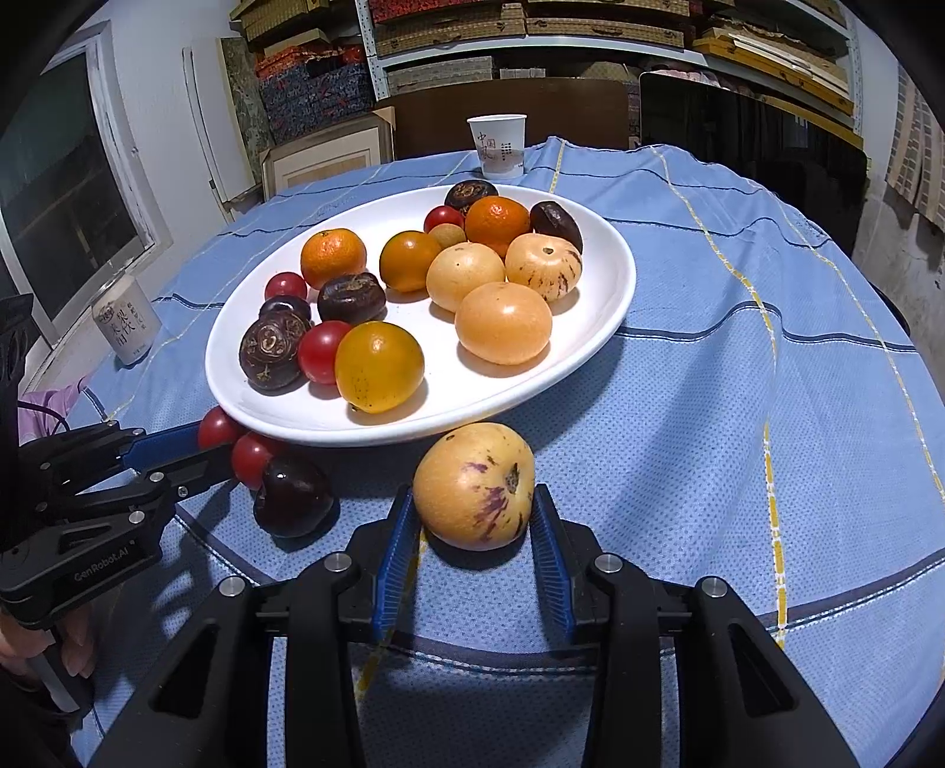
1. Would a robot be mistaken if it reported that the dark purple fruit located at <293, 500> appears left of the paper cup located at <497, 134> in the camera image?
No.
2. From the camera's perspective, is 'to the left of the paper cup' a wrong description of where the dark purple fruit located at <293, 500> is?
No.
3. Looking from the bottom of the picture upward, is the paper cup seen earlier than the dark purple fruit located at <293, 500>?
No.
